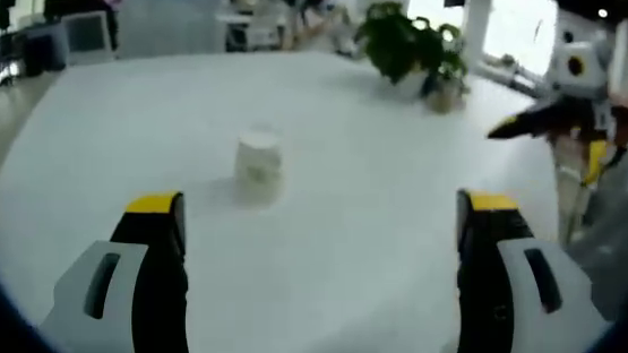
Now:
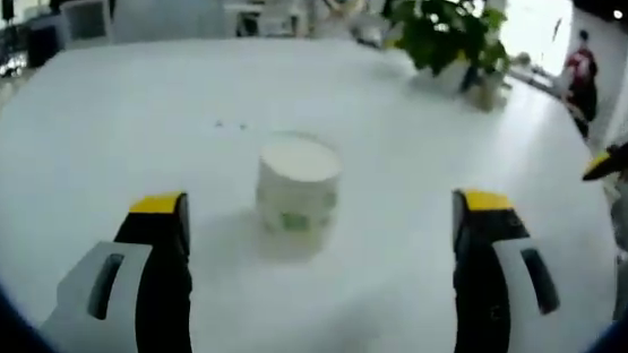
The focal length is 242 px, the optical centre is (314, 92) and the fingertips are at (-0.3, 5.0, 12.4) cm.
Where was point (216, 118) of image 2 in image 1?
[206, 125]
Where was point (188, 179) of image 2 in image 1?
[183, 179]
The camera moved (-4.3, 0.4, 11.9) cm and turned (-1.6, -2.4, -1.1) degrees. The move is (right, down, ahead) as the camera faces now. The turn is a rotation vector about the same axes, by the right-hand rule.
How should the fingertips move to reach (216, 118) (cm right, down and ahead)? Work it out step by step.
Same point in image 1: (206, 125)
Lens distortion: small
With the camera's turn undone = (206, 125) rotated by (1.6, 2.4, 1.1) degrees = (218, 116)
Shift in x = 218 - 216 = 2 px, too small to triangulate
Estimated depth ≈ 32.4 cm
Right of the camera ≈ -14.0 cm
Down from the camera ≈ 3.7 cm
Offset = (right, down, depth) - fingertips = (-14.0, 3.7, 32.4) - (-0.3, 5.0, 12.4) = (-13.7, -1.3, 20.0) cm
Between the fingers? no
